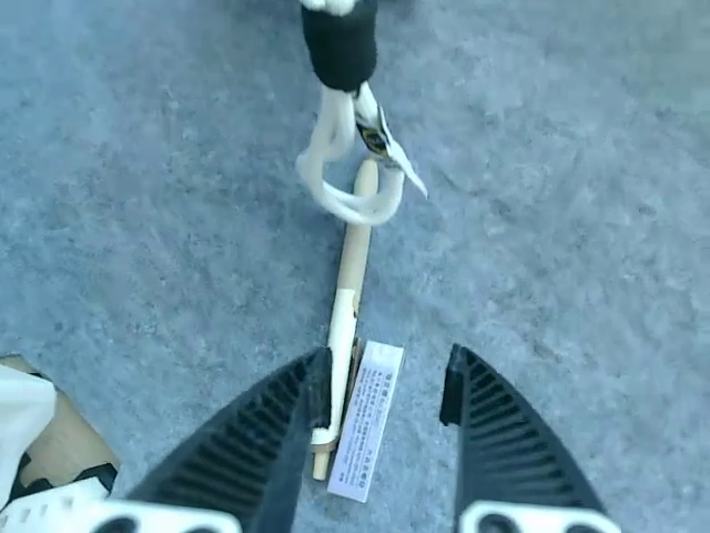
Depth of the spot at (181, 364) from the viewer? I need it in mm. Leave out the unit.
220

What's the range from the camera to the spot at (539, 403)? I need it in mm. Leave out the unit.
204

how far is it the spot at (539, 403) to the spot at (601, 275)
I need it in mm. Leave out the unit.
62

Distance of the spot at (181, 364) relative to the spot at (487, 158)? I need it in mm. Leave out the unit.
169

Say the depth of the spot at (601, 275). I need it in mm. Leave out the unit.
217

